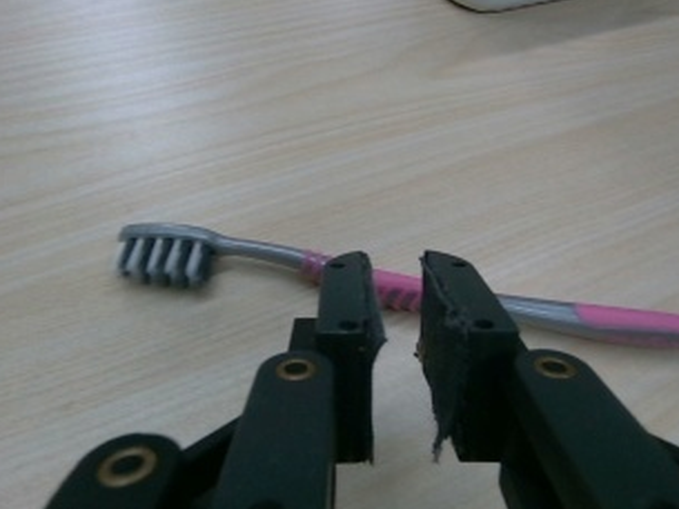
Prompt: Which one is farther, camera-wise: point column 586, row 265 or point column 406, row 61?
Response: Point column 406, row 61, I'd say.

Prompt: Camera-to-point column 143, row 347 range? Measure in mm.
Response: About 134 mm from the camera.

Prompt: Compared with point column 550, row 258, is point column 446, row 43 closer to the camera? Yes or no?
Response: No.

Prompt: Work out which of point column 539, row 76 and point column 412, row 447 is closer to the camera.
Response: Point column 412, row 447, it seems.

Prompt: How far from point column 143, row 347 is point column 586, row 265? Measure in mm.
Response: 144 mm or so.

